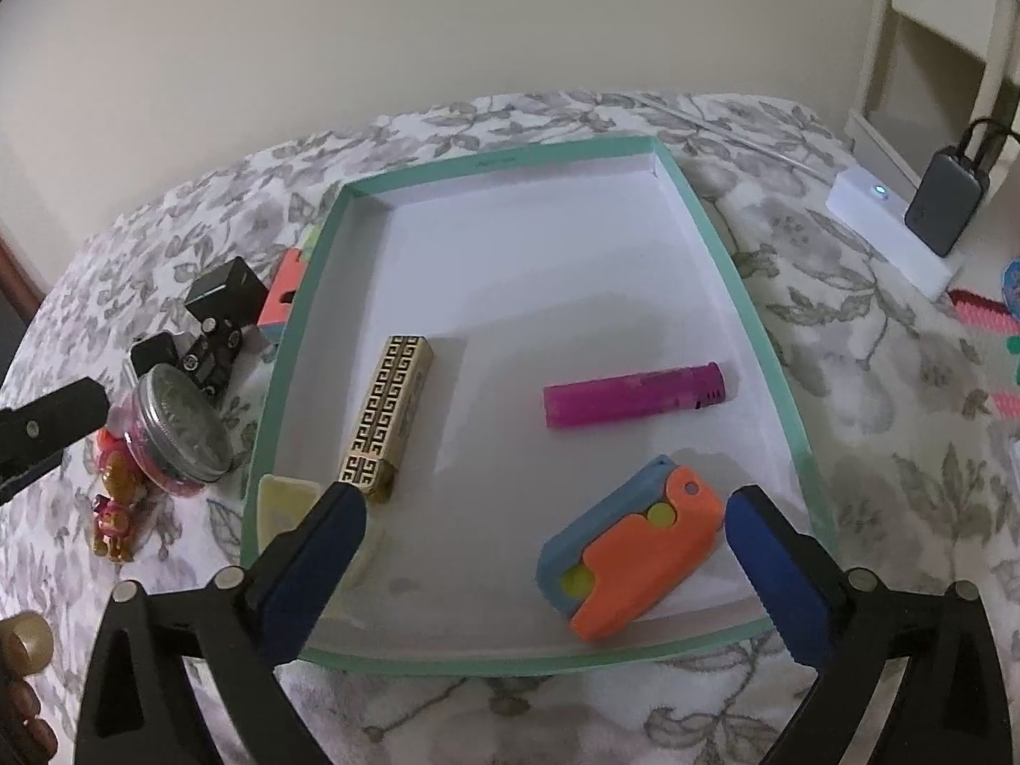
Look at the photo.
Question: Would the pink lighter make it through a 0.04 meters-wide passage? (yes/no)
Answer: Yes

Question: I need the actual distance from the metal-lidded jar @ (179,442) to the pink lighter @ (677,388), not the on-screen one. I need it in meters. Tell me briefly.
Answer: About 0.237 meters.

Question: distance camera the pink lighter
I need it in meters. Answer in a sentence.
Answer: That's 0.183 meters.

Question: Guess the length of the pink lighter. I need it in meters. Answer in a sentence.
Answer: My estimate is 0.081 meters.

